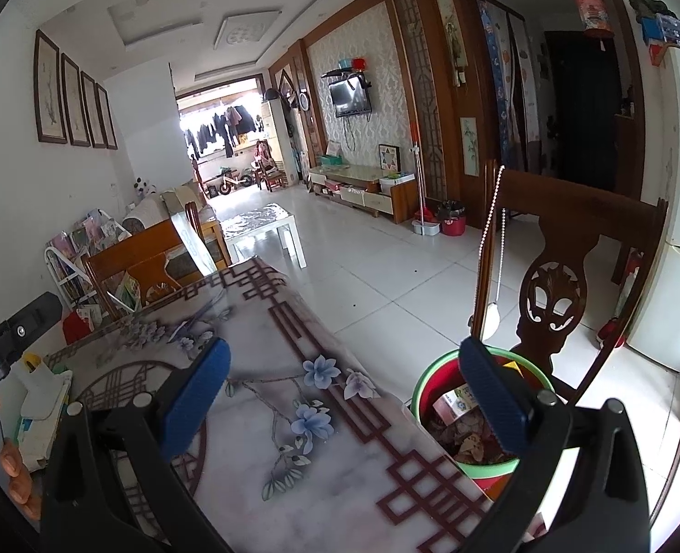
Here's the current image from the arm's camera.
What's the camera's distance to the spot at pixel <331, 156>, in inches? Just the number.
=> 144
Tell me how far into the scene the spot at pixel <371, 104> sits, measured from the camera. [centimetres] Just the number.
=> 262
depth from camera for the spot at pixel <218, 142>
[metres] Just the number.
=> 4.70
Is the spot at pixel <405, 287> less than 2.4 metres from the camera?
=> yep
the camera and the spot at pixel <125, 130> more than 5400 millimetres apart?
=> nope
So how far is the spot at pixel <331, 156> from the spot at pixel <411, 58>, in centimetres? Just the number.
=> 200
